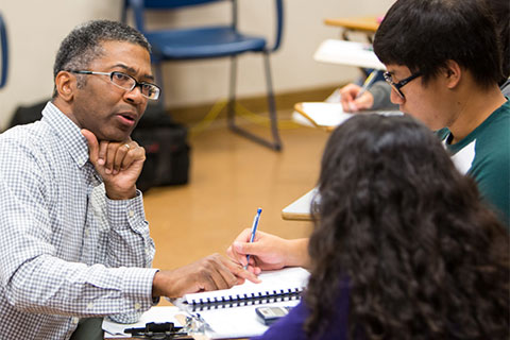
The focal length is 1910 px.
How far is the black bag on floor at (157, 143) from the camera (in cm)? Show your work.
Edge pixels: (159, 105), (159, 187)
Physical span ≈ 30.2 cm
Span in the image = 187 − 105 = 82 px
Distance = focal length × physical span / span in the image = 1910 × 30.2 / 82 = 703.4 cm
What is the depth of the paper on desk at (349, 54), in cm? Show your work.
Edge pixels: (313, 56), (384, 66)
Physical span ≈ 22.7 cm
Span in the image = √((384 − 313)² + (66 − 56)²) = 72 px
Distance = focal length × physical span / span in the image = 1910 × 22.7 / 72 = 602.2 cm
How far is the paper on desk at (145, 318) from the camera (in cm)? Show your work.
Edge pixels: (103, 330), (182, 313)
Physical span ≈ 20.7 cm
Span in the image = √((182 − 103)² + (330 − 313)²) = 81 px
Distance = focal length × physical span / span in the image = 1910 × 20.7 / 81 = 488.1 cm
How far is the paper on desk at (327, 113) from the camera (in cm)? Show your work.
Edge pixels: (297, 112), (352, 114)
Physical span ≈ 17.1 cm
Span in the image = √((352 − 297)² + (114 − 112)²) = 55 px
Distance = focal length × physical span / span in the image = 1910 × 17.1 / 55 = 593.8 cm
